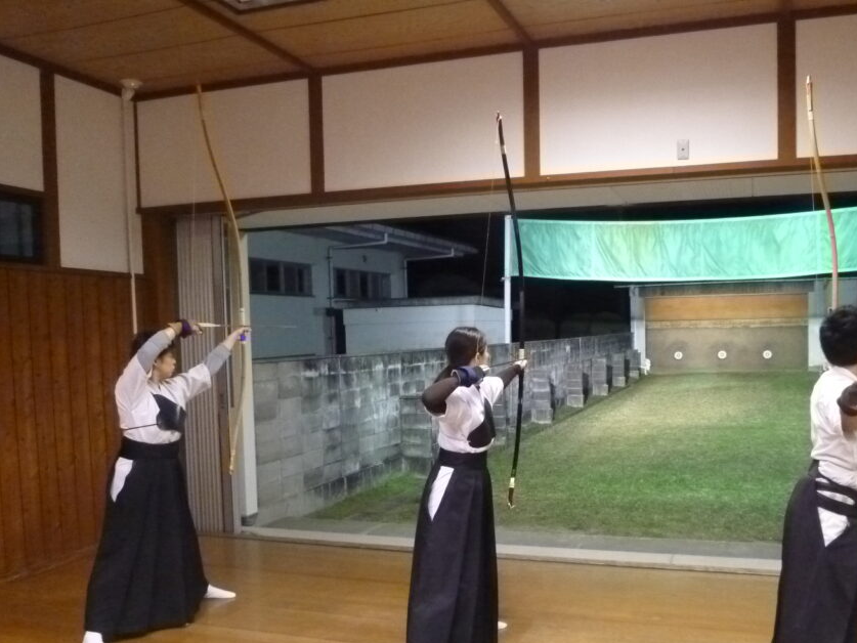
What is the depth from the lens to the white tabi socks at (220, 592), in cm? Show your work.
Opposite edges: (206, 589), (235, 597)
Actual size parallel to the image plane ≈ 17.4 cm
Apparent size = √((235 − 206)² + (597 − 589)²) = 30 px
Focal length ≈ 760 px
Distance = focal length × actual size ÷ apparent size = 760 × 17.4 ÷ 30 = 440.8 cm
